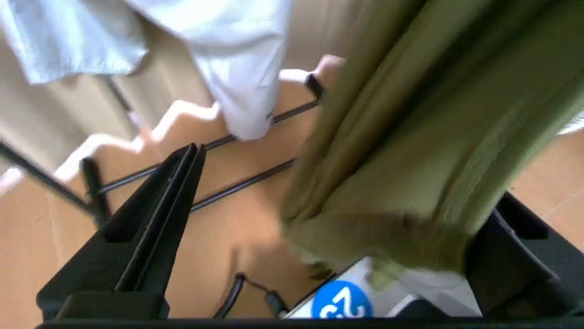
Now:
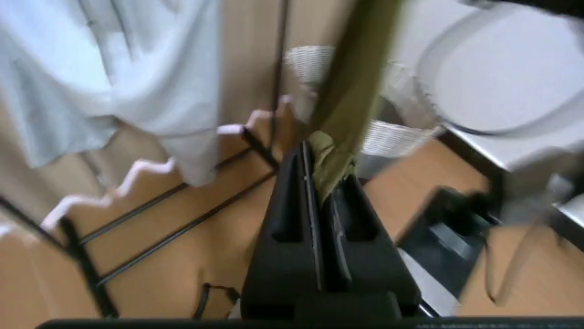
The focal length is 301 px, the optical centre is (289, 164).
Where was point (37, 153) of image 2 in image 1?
[36, 63]
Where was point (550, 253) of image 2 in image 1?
out of view
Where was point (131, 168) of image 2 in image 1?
[170, 109]
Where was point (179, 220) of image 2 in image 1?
[219, 180]
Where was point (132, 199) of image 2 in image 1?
[169, 147]
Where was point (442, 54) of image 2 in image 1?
out of view
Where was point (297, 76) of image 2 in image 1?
out of view
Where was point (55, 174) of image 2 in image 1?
[73, 101]
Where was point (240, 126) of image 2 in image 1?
[306, 73]
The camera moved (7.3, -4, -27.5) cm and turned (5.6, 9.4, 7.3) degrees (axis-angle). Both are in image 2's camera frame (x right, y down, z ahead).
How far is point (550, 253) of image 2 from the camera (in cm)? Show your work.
Same point in image 1: out of view, so can't triangulate
Depth: about 123.3 cm
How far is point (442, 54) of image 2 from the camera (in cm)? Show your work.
Same point in image 1: out of view, so can't triangulate
Depth: about 133.3 cm
